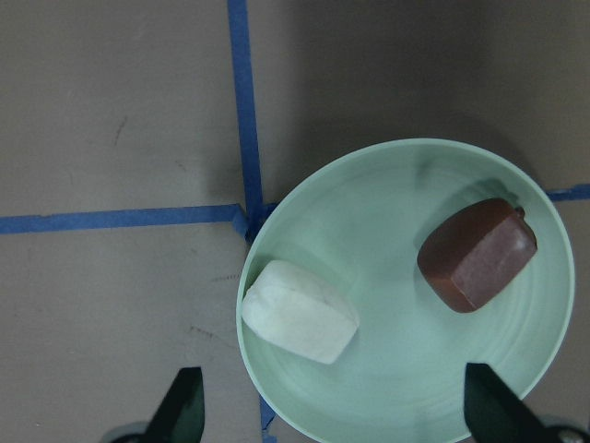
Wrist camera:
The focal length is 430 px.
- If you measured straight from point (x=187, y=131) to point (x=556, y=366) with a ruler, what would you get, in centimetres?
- 29.1 cm
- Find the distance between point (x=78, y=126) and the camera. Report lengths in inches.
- 9.0 in
